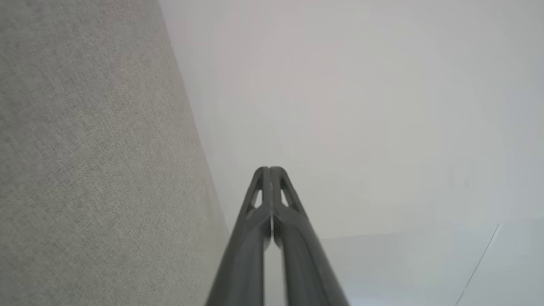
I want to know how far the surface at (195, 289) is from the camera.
13.8 inches

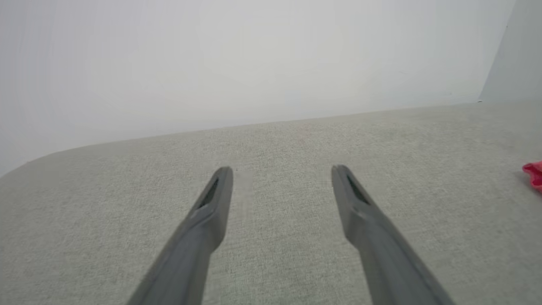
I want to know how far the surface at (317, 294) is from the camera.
6.9 inches

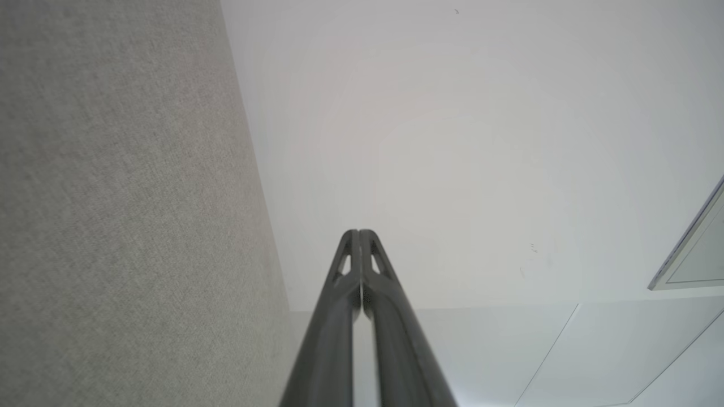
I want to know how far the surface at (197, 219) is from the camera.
9.5 inches

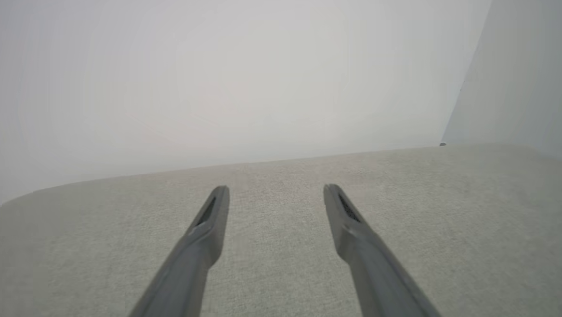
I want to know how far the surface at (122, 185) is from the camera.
14.4 inches

